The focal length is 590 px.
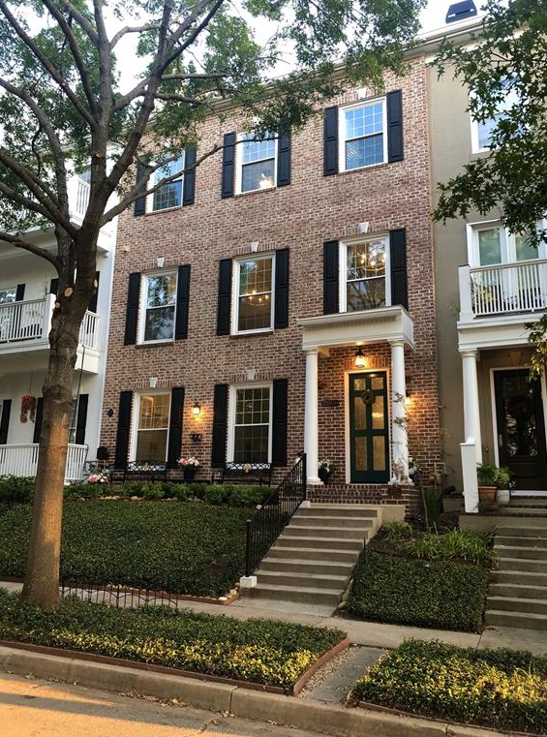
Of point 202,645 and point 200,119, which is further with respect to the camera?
point 200,119

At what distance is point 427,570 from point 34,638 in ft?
16.1

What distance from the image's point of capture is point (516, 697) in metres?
4.16

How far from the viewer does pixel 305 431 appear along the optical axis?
1201 centimetres

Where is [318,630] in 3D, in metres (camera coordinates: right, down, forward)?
(0.46, 2.72, 6.17)

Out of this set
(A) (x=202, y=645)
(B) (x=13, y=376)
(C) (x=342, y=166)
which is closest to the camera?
(A) (x=202, y=645)

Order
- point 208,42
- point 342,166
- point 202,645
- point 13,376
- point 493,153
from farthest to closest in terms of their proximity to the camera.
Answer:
point 13,376, point 342,166, point 208,42, point 493,153, point 202,645

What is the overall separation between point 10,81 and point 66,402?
6492 millimetres

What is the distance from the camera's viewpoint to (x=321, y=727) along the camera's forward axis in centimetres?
429

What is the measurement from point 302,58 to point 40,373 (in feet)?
34.7

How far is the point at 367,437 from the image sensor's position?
12.4m

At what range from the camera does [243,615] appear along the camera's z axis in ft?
24.2

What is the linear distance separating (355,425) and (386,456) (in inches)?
36.2

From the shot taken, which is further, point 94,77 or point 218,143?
point 218,143

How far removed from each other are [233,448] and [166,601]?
5.68 m

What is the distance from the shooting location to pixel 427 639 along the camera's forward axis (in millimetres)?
6317

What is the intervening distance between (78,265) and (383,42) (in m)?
6.14

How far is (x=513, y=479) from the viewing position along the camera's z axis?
11.1 meters

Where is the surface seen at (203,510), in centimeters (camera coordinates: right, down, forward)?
(-132, 269, 1125)

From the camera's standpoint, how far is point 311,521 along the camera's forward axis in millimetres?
10103

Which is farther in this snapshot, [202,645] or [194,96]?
[194,96]

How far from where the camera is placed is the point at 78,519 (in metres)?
11.2

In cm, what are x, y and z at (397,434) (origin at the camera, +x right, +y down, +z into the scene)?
(228, 121, 1095)
